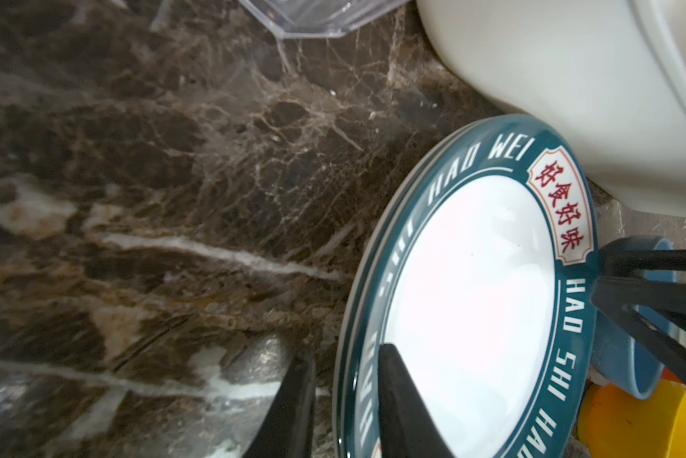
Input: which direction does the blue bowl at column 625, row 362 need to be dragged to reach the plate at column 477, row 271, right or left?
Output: left
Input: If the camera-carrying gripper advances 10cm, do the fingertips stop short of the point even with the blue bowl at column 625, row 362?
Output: no
